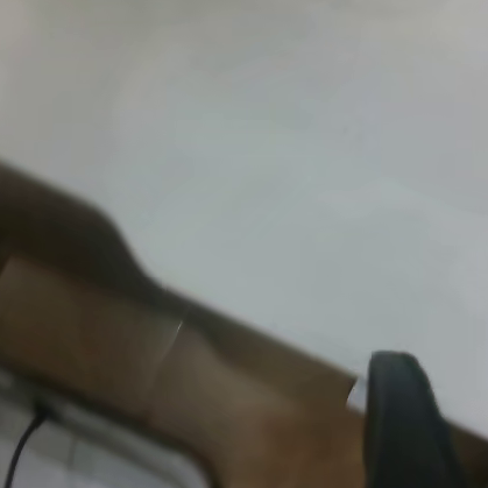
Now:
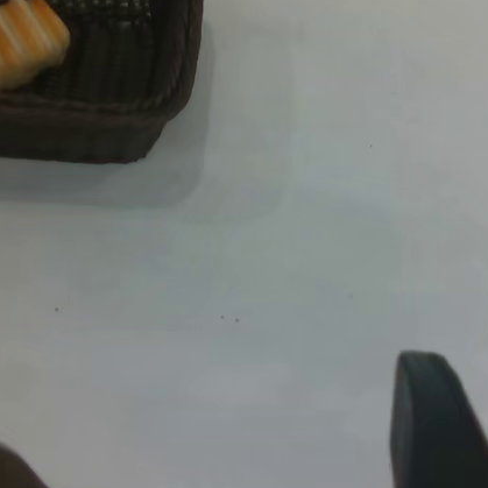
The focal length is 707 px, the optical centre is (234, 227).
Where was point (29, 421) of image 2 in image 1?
[131, 195]
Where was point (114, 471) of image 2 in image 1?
[208, 263]
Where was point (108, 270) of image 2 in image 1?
[233, 49]
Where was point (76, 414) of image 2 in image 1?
[177, 198]
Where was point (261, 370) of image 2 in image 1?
[378, 195]
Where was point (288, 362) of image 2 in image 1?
[410, 192]
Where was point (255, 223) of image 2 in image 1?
[411, 22]
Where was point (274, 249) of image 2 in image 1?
[425, 59]
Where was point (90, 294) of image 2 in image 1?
[209, 72]
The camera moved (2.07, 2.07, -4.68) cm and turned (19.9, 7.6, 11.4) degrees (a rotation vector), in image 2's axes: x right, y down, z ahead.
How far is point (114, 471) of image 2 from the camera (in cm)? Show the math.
In image 1: (208, 263)
Lens distortion: small
Without the rotation = (208, 263) rotated by (-19.9, -7.6, -11.4) degrees = (141, 541)
Shift in y = 541 - 471 = 70 px
Pixels from centre = 541 - 227 = 314 px
Depth = (focal length · move down - pixels from centre · move ahead) / shift = (707 · 2.07 - 314 · (-4.68)) / 70 = (1463.49 - (-1469.52)) / 70 = 2933.01 / 70 = 41.9 cm
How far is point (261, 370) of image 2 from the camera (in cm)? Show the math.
In image 1: (378, 195)
Lens distortion: small
Without the rotation = (378, 195) rotated by (-19.9, -7.6, -11.4) degrees = (301, 425)
Shift in y = 425 - 370 = 55 px
Pixels from centre = 425 - 227 = 198 px
Depth = (focal length · move down - pixels from centre · move ahead) / shift = (707 · 2.07 - 198 · (-4.68)) / 55 = (1463.49 - (-926.64)) / 55 = 2390.13 / 55 = 43.5 cm
